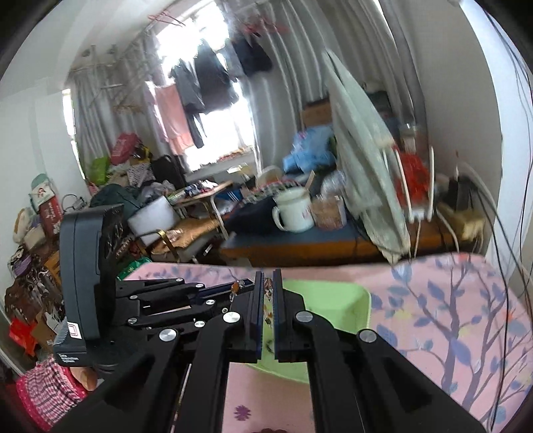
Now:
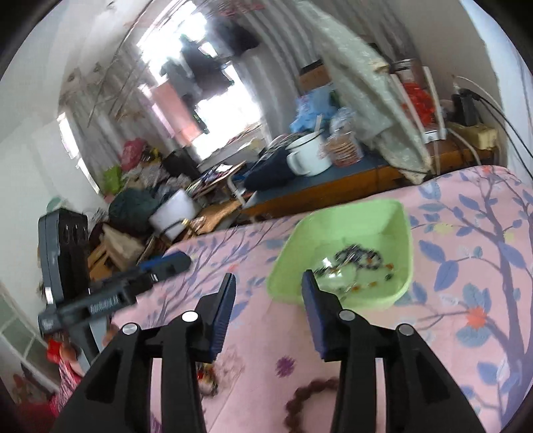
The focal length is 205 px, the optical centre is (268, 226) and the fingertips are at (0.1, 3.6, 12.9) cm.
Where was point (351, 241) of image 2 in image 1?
[316, 312]
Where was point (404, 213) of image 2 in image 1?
[369, 300]
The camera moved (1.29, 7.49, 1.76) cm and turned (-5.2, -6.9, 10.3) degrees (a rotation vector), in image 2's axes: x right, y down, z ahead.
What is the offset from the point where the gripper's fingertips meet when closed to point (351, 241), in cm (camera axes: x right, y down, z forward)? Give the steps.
In image 1: (316, 312)
Lens distortion: too large to triangulate
Depth by eye: about 30.4 cm
Right of the camera: about 13.1 cm
Down from the camera: about 2.3 cm
From the fingertips = (right, down, depth) - fingertips = (13.1, 2.3, 30.4) - (0.1, 3.6, 12.9) = (13.0, -1.3, 17.5) cm
Is that point where the fingertips would close? no
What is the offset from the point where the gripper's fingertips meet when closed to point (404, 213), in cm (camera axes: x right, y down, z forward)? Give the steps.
In image 1: (369, 300)
Lens distortion: too large to triangulate
Depth by eye: about 21.7 cm
Right of the camera: about 17.3 cm
Down from the camera: about -1.7 cm
From the fingertips = (right, down, depth) - fingertips = (17.3, -1.7, 21.7) - (0.1, 3.6, 12.9) = (17.2, -5.3, 8.8) cm
Is that point where the fingertips would close? no
